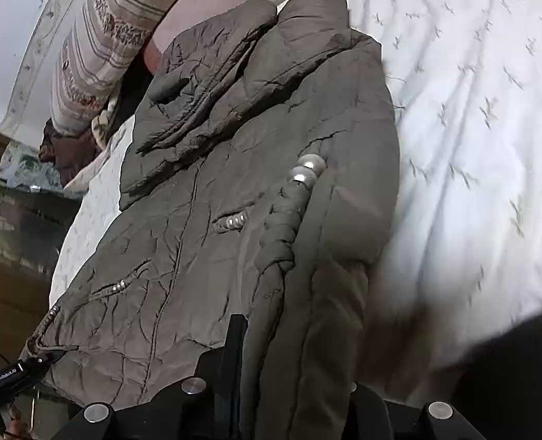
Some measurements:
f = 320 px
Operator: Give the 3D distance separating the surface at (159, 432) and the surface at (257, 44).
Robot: Approx. 389 mm
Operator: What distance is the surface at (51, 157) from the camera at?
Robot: Approx. 1078 mm
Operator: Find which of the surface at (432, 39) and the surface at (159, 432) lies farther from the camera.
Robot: The surface at (432, 39)
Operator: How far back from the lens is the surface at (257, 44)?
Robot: Approx. 344 mm
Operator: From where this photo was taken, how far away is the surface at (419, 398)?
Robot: Approx. 146 mm
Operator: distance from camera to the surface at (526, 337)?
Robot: Approx. 117 mm
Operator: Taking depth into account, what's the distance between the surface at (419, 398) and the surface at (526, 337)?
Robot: Approx. 71 mm
